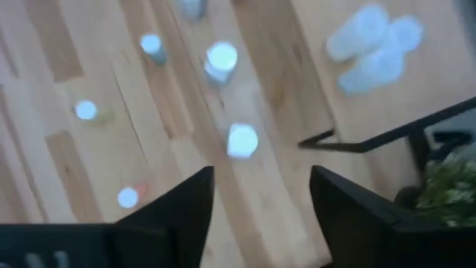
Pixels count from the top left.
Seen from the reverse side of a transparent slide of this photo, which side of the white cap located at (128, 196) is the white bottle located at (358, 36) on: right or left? left
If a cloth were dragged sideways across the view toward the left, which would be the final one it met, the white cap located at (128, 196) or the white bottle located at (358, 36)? the white cap
